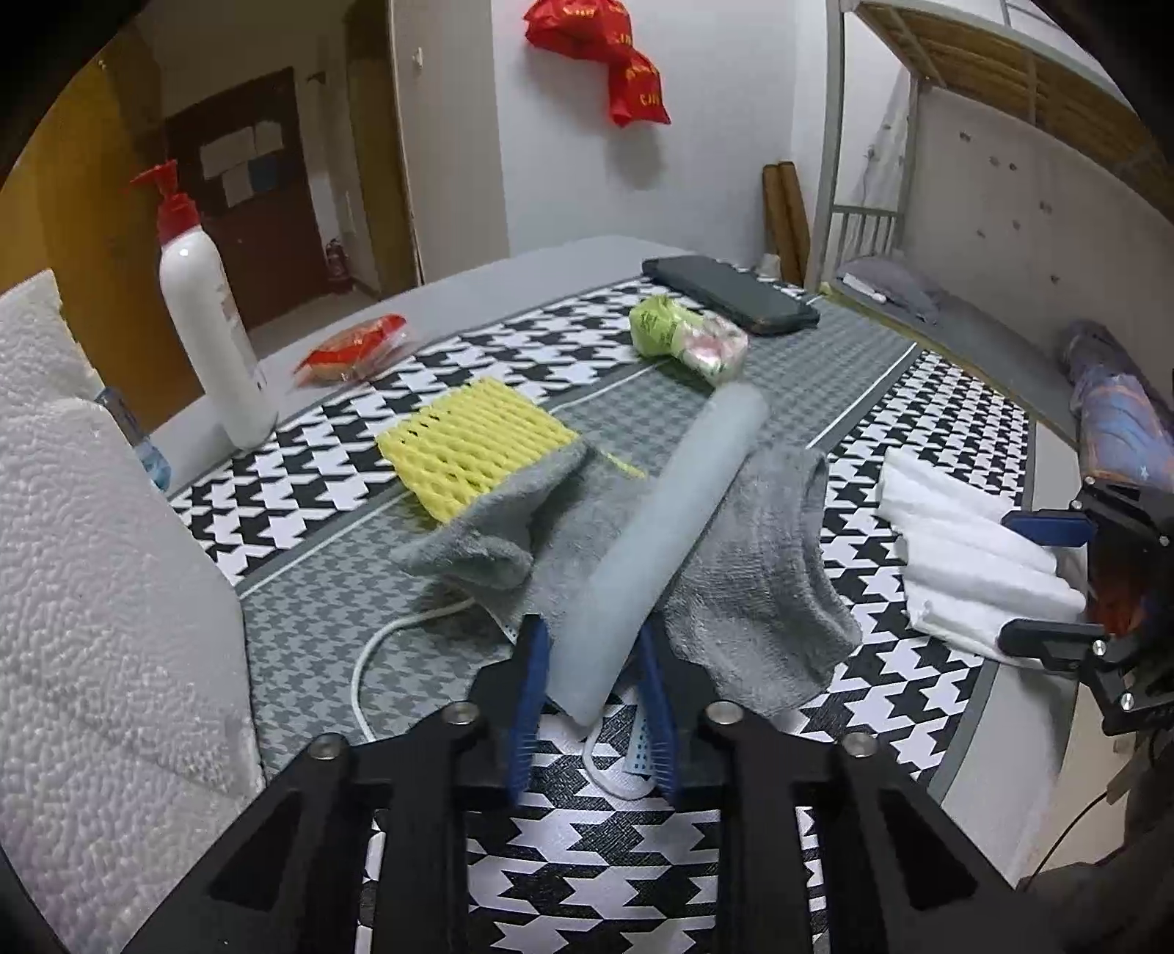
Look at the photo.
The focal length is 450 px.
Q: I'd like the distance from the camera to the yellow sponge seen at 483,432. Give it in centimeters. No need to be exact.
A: about 19 cm
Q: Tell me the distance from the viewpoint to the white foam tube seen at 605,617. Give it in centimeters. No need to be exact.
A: about 11 cm
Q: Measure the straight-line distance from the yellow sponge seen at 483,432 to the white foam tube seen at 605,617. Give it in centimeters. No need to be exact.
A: about 11 cm
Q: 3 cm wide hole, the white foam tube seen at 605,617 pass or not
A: yep
